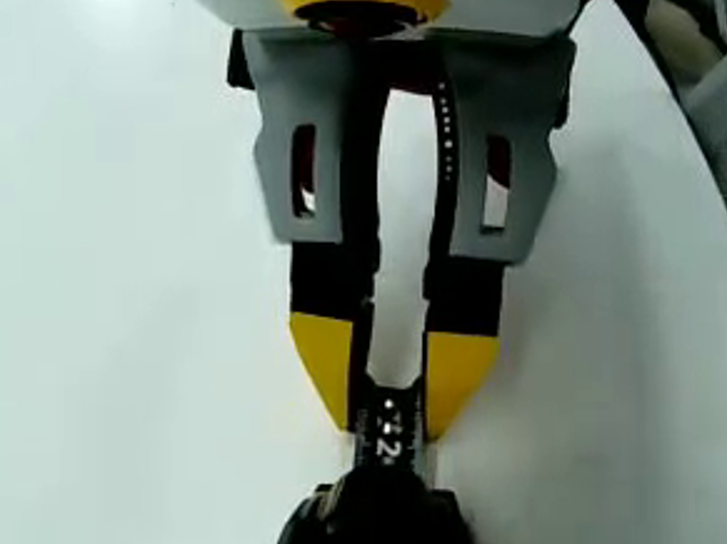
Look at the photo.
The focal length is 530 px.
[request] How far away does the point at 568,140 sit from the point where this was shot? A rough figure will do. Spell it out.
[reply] two hundred seventy-eight millimetres
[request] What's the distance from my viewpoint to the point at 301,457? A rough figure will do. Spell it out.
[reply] one hundred eighty-two millimetres
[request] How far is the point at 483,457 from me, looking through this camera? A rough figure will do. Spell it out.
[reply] one hundred seventy-eight millimetres
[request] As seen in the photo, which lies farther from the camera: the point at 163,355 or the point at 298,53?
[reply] the point at 163,355
